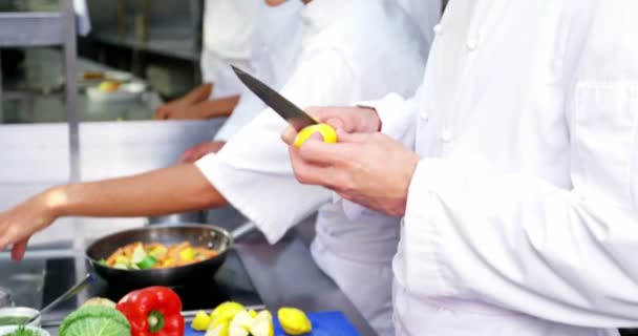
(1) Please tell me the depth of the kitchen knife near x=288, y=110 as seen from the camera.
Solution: 1700 mm.
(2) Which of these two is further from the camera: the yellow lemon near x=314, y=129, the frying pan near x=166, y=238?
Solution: The frying pan, by depth.
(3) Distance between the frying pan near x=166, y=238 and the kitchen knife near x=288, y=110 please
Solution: About 662 mm, straight-line.
